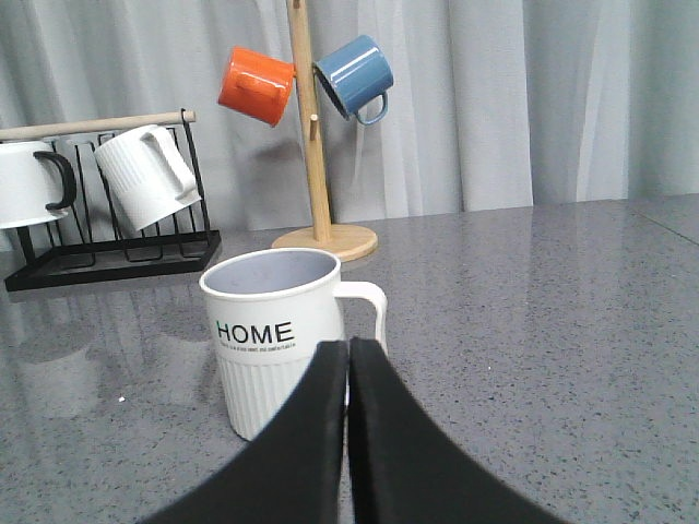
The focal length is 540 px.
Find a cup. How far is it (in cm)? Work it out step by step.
Pixel: (151, 180)
Edge pixels: (127, 132), (168, 214)
Apparent size = √((168 - 127)² + (214 - 132)²) = 92 px
Real size ≈ 9.9 cm
Distance = focal length · real size / apparent size = 540 · 9.9 / 92 = 58.1 cm
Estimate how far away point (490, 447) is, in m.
0.30
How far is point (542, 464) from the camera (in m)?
0.28
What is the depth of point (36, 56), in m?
0.73
